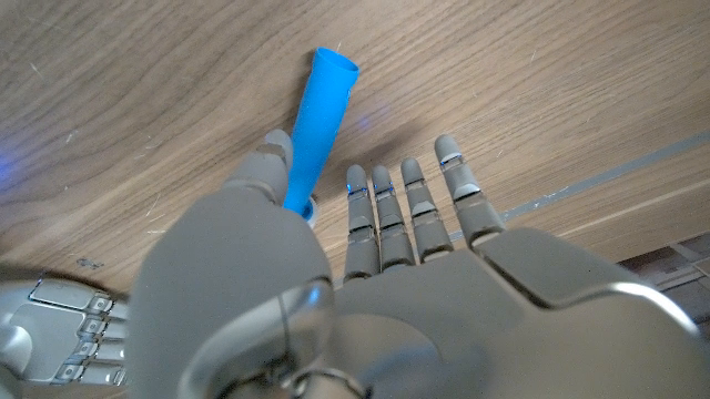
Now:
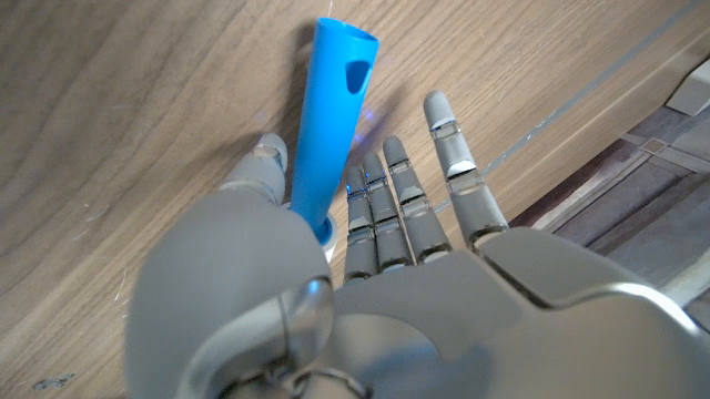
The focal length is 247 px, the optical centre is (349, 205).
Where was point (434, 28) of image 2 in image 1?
[427, 78]
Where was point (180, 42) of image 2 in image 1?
[231, 47]
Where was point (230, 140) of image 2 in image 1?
[251, 121]
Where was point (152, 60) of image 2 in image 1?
[212, 54]
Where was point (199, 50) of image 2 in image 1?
[242, 54]
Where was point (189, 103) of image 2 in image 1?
[228, 87]
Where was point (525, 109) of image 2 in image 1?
[528, 174]
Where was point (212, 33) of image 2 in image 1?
[253, 46]
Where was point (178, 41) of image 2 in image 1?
[230, 46]
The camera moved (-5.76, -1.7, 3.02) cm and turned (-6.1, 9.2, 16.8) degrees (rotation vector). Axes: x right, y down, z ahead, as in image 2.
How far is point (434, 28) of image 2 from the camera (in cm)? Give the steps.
Match in image 1: (427, 78)
Lens distortion: small, but non-square pixels can throw off triangulation
Depth ≈ 16.3 cm
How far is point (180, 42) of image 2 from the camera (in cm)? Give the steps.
Match in image 1: (231, 47)
Lens distortion: small, but non-square pixels can throw off triangulation
Depth ≈ 11.3 cm
